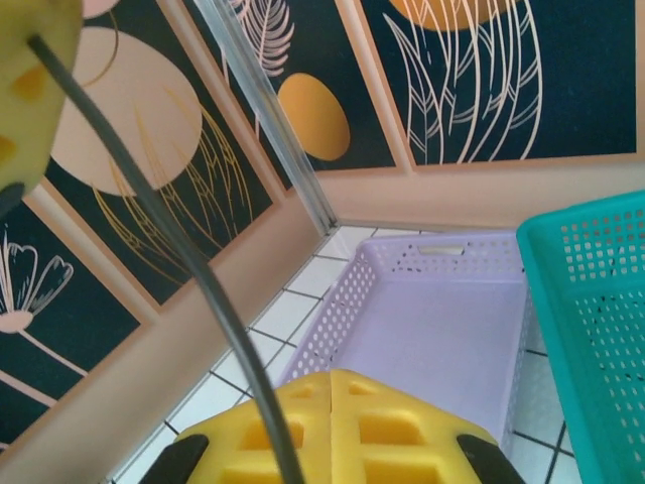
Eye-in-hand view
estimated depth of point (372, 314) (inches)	24
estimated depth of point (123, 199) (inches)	25
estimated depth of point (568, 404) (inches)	12
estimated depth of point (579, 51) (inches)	18
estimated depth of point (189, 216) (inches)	28
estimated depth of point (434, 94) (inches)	23
